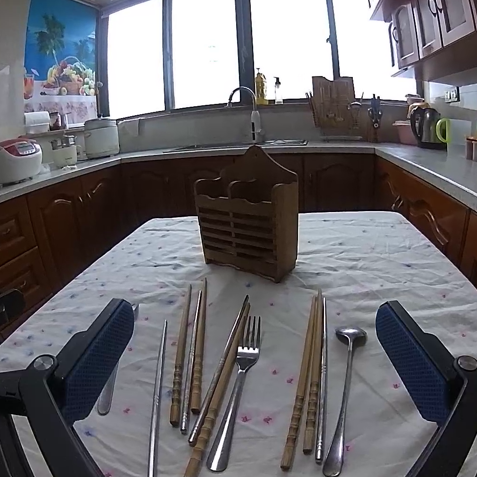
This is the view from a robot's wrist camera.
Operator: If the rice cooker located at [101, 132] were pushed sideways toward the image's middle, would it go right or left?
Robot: Right
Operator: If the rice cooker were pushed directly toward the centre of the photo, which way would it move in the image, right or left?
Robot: Right
